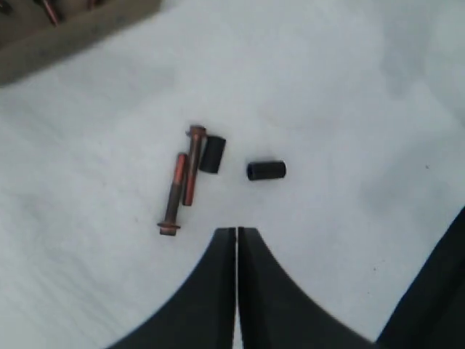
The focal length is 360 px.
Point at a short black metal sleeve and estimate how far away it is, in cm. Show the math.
Position in the image: (213, 150)
Edges: (207, 172), (217, 136)
Apparent span = √((217 - 207)² + (172 - 136)²) = 37 px
Physical span ≈ 3.3 cm
Distance from the camera = focal length · physical span / apparent span = 360 · 3.3 / 37 = 32.1 cm
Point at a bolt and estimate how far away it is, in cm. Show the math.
Position in the image: (168, 225)
Edges: (167, 235), (175, 166)
Apparent span = √((175 - 167)² + (235 - 166)²) = 69 px
Physical span ≈ 5.8 cm
Distance from the camera = focal length · physical span / apparent span = 360 · 5.8 / 69 = 30.3 cm
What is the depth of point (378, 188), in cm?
38.0
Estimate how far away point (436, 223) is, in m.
0.40
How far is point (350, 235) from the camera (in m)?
0.37
